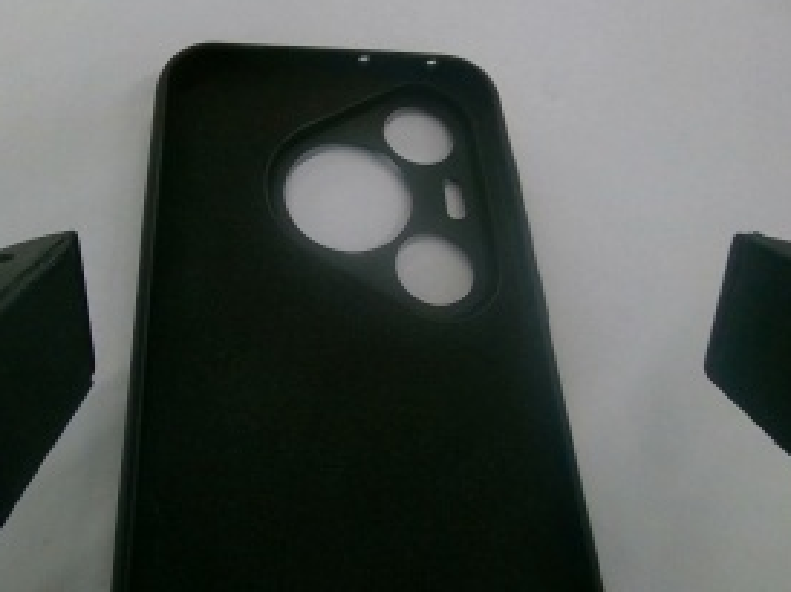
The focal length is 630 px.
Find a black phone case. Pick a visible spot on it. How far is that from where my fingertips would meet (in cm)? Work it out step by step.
Where the fingertips would meet: pixel (388, 256), depth ~ 11.2 cm
Black phone case: pixel (350, 454), depth ~ 11.5 cm
Forward = object depth - fingertip depth = 11.5 - 11.2 = 0.3 cm
Right of the fingertips ~ -0.6 cm
Down from the fingertips ~ 3.7 cm
Total distance = sqrt(forward**2 + right**2 + down**2) = sqrt(0.3**2 + (-0.6)**2 + 3.7**2) = 3.8 cm
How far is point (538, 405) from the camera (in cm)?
12.4
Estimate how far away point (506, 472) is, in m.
0.12
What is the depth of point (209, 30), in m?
0.16
